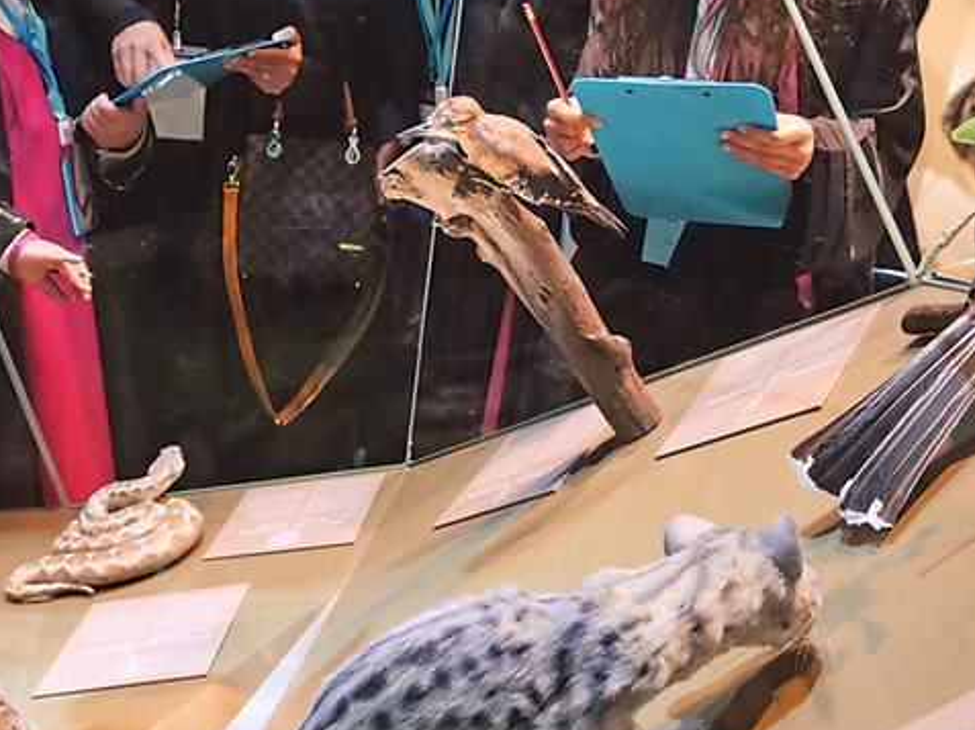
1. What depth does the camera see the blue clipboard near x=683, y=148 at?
The blue clipboard near x=683, y=148 sits about 166.9 cm away.
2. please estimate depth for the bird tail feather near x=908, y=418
Roughly 142.5 cm.
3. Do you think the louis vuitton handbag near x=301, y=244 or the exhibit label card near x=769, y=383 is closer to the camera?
The nearer one is the exhibit label card.
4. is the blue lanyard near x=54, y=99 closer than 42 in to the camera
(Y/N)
N
